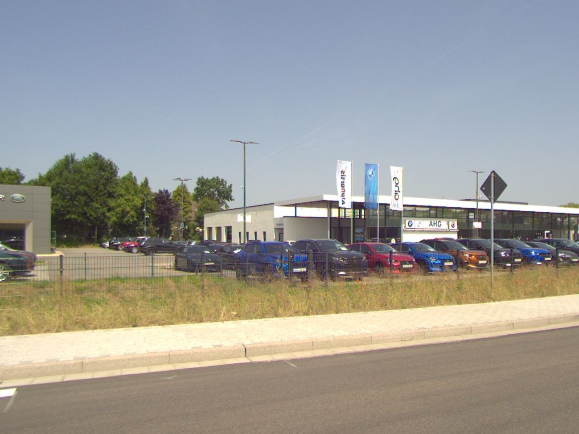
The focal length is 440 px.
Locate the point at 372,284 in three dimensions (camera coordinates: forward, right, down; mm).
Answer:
(9812, 1883, 1472)

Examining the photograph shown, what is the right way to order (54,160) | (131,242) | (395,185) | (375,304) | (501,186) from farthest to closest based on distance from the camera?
(54,160) → (131,242) → (395,185) → (501,186) → (375,304)

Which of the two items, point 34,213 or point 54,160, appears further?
point 54,160

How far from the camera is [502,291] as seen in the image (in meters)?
10.8

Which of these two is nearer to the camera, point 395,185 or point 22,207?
point 395,185

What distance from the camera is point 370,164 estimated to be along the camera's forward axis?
3669 cm

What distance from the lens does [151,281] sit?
58.1ft

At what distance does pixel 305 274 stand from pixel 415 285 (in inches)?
98.6

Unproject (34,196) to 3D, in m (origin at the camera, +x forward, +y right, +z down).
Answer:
(43.63, -24.92, -1.86)

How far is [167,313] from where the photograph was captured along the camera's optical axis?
7.62m

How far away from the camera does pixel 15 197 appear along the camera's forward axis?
140 feet

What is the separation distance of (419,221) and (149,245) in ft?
107

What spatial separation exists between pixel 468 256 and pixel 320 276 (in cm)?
1230

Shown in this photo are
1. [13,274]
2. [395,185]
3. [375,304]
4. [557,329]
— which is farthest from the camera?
[395,185]

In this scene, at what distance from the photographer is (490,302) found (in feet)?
31.5

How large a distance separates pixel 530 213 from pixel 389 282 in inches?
2694

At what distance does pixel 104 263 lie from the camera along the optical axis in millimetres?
30576

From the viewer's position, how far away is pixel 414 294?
373 inches

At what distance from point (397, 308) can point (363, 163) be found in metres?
28.5

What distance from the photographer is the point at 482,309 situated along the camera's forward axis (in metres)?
8.72

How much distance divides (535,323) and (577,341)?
148 centimetres

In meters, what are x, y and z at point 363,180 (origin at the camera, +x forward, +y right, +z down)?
(36.35, 6.17, -2.91)

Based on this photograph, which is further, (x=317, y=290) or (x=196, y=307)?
(x=317, y=290)
